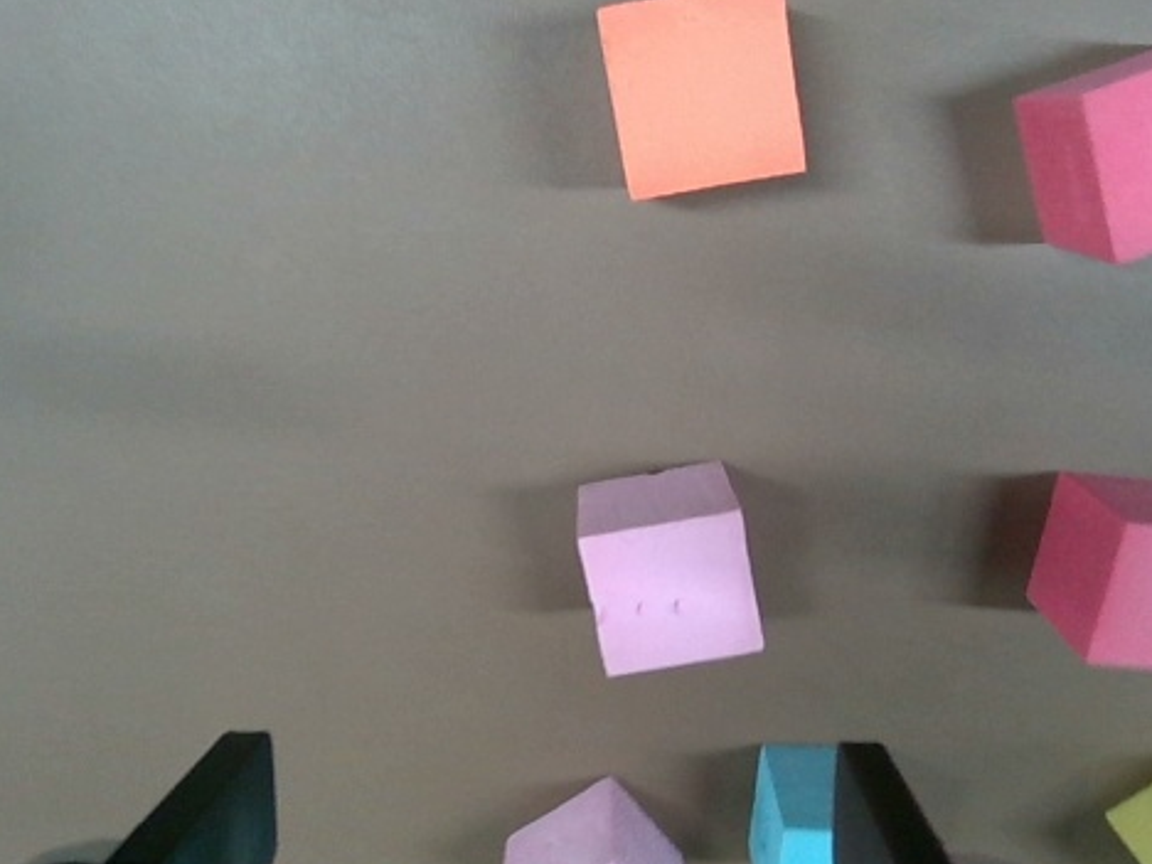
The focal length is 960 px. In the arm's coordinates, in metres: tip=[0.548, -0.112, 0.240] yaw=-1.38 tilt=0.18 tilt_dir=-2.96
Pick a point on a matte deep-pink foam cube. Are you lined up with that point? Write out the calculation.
Matte deep-pink foam cube: pixel (1145, 579)
Where the gripper would land: (591, 421)
Gap right in the image ≈ 0.212 m
Gap up in the image ≈ -0.052 m
Image right, in the arm's axes = (cos(yaw), sin(yaw)) = (cos(-1.38), sin(-1.38)) = (0.190, -0.982)
Image up, in the arm's axes = (-sin(yaw), cos(yaw)) = (0.982, 0.190)
Move = gap right * image right + gap up * image up = 0.212 * (0.190, -0.982) + (-0.052) * (0.982, 0.190) = (-0.011, -0.218) m
Target = tip + move = (0.548, -0.112) + (-0.011, -0.218) = (0.537, -0.330) m
Distance to move = sqrt((-0.011)^2 + (-0.218)^2) = 0.218 m
Lined up (within 0.02 m)? 0.218 >= 0.02, so no
